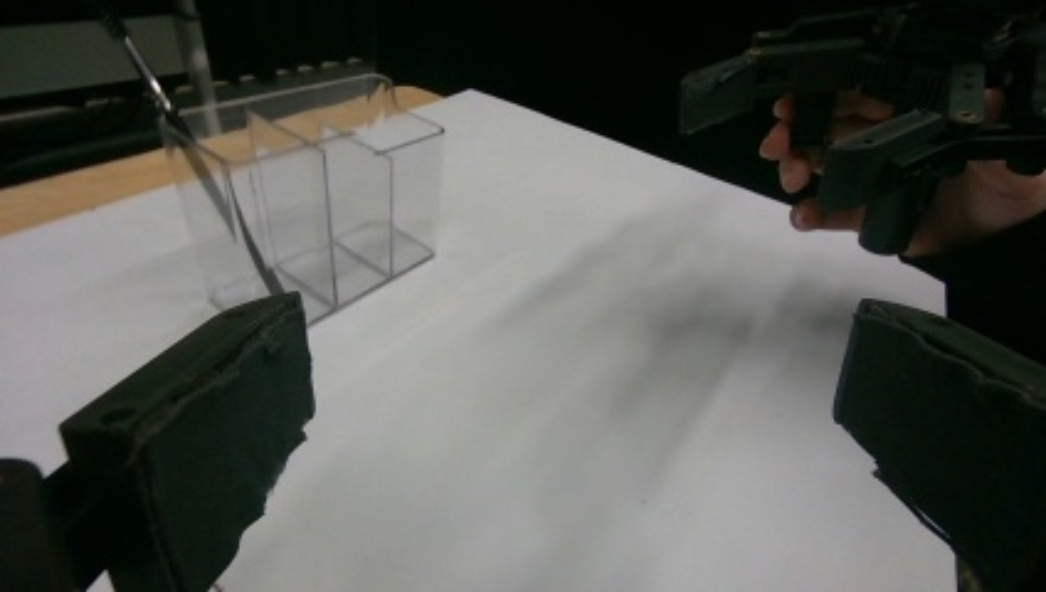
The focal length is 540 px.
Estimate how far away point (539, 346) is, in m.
0.30
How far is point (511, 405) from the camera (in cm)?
26.7
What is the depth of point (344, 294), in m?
0.30
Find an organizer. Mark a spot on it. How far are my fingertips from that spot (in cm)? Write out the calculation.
Where the fingertips would meet: pixel (568, 332), depth ≈ 11.4 cm
Organizer: pixel (307, 166), depth ≈ 23.9 cm
Forward = object depth - fingertip depth = 23.9 - 11.4 = 12.5 cm
Right of the fingertips ≈ -10.6 cm
Down from the fingertips ≈ -6.6 cm
Total distance = sqrt(forward^2 + right^2 + down^2) = sqrt(12.5^2 + (-10.6)^2 + (-6.6)^2) = 17.7 cm
